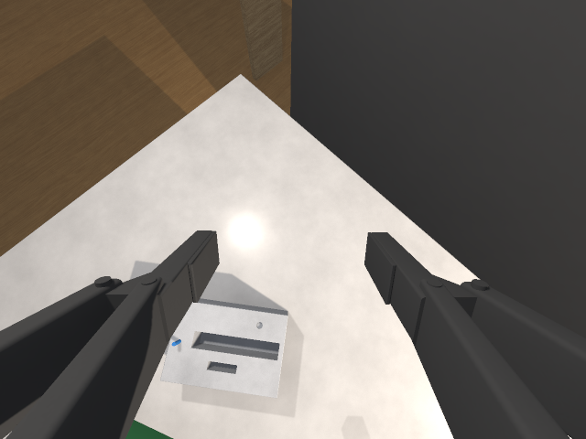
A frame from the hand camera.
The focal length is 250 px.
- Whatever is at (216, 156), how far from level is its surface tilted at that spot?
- 0 degrees
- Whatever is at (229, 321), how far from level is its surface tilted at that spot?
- 0 degrees
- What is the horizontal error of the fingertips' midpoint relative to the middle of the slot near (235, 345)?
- 11.5 centimetres
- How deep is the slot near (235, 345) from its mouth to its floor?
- 3.3 centimetres
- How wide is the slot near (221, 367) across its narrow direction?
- 1.0 centimetres
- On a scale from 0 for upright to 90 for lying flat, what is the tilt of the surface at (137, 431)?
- 0 degrees
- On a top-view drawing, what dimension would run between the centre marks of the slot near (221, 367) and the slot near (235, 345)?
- 3.0 centimetres
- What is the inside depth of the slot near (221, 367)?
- 1.6 centimetres
